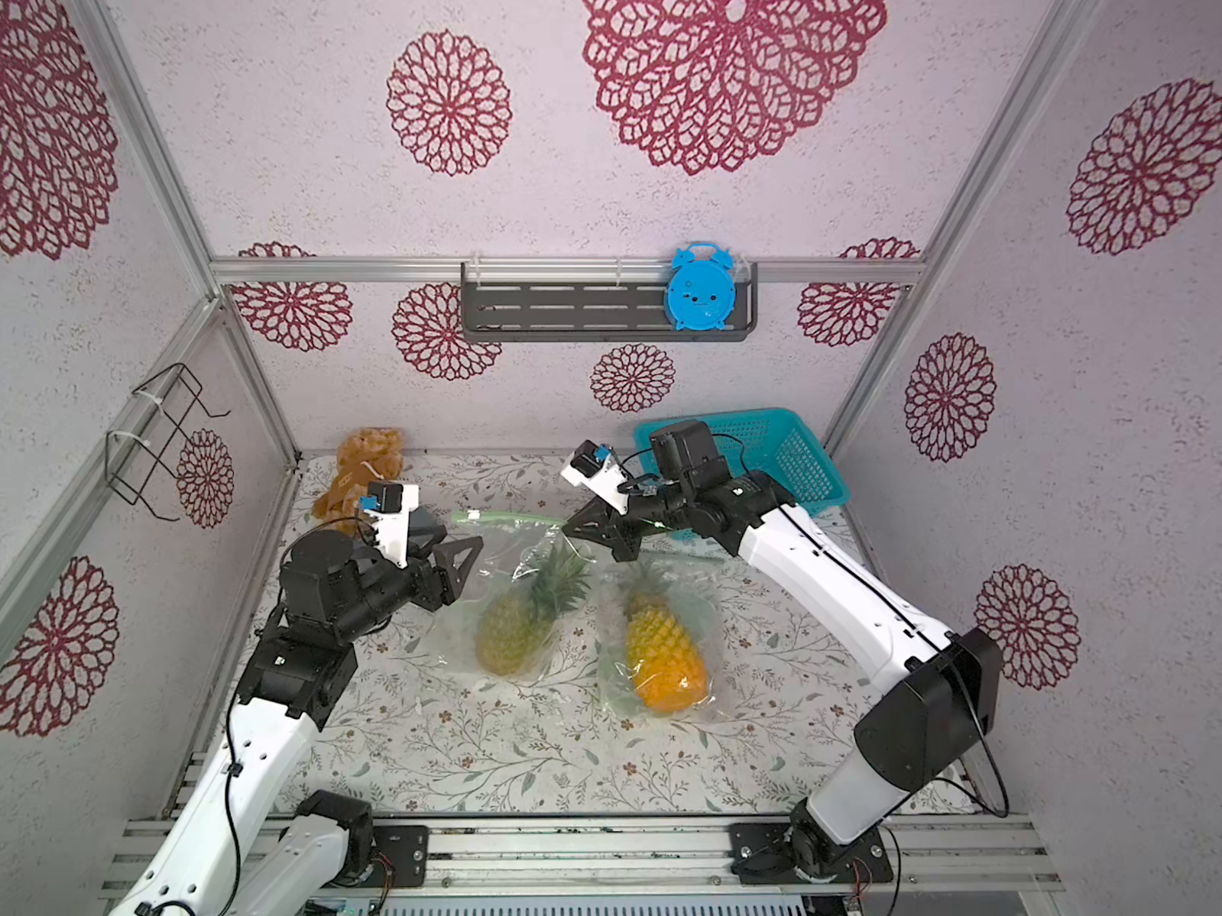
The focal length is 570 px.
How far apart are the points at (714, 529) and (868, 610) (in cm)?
15.1
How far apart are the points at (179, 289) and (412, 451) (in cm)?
52.4
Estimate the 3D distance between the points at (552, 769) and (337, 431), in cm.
81.7
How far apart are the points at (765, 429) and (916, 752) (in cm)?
84.2
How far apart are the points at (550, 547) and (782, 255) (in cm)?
64.7
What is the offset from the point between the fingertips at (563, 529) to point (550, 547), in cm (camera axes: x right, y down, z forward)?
-1.8, 2.4, -1.0
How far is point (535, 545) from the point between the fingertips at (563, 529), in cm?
4.5
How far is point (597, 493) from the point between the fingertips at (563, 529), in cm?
10.5
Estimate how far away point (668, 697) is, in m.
0.81
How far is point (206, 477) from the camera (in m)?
0.97
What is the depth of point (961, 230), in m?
0.88
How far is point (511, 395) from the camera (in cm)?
117.3
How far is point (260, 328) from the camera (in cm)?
104.1
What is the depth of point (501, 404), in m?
1.18
